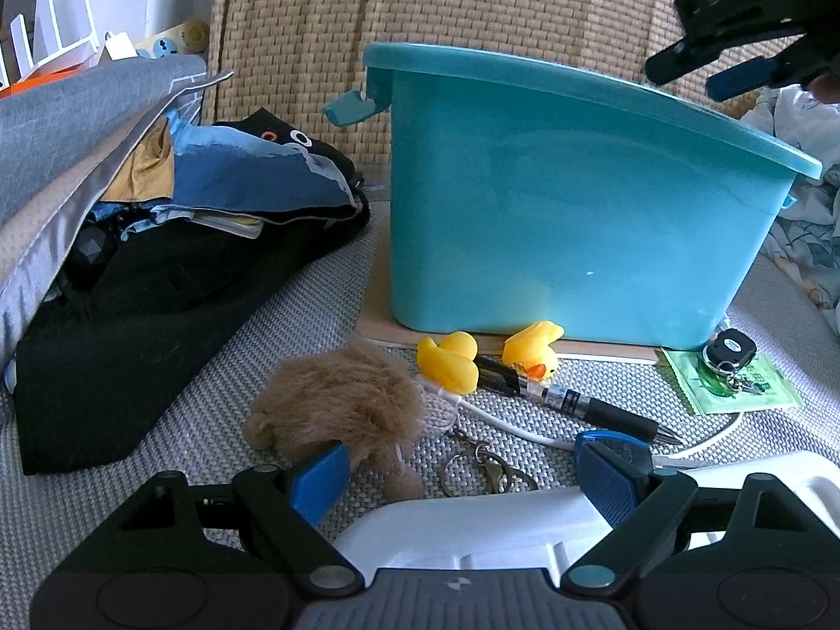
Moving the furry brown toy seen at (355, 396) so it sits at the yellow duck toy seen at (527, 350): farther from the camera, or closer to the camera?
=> farther
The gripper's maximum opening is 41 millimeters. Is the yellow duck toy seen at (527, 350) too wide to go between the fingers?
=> no
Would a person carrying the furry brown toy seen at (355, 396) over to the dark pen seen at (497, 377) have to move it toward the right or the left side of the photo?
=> right
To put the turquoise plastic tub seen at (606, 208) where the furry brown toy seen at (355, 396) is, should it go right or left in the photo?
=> left
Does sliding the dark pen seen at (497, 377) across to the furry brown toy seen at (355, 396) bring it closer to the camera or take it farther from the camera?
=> closer
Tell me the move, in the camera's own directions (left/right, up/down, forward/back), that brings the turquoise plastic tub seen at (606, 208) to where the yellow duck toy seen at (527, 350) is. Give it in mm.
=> 38 to the left, 70 down, 23 forward
